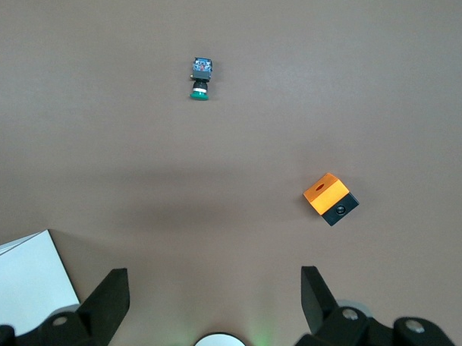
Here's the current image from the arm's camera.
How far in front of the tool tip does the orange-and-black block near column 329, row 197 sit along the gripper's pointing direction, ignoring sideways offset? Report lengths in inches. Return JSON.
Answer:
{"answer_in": 16}
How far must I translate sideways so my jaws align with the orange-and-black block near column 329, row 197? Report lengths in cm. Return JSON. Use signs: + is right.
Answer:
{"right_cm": 20}
